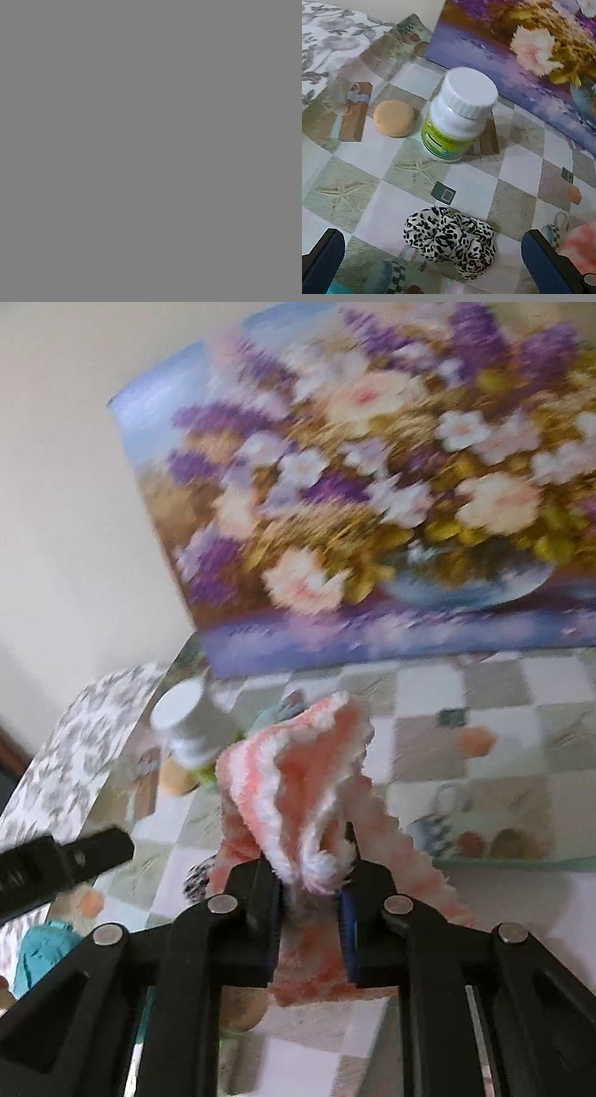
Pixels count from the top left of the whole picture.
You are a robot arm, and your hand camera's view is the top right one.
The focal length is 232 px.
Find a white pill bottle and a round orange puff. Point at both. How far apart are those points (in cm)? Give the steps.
White pill bottle: pixel (457, 114), depth ≈ 20.0 cm
Round orange puff: pixel (393, 118), depth ≈ 26.5 cm
Offset in the image plane ≈ 6.8 cm
Depth offset = 26.5 - 20.0 = 6.5 cm
Distance = sqrt(offset in the image plane^2 + depth offset^2) = sqrt(6.8^2 + 6.5^2) = 9.4 cm
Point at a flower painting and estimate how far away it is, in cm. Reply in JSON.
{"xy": [583, 33], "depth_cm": 23.6}
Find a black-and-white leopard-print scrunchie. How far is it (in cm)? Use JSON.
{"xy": [451, 242], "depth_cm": 20.0}
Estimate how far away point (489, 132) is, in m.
0.309
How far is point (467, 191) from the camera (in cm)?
26.2
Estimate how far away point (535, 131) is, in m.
0.335
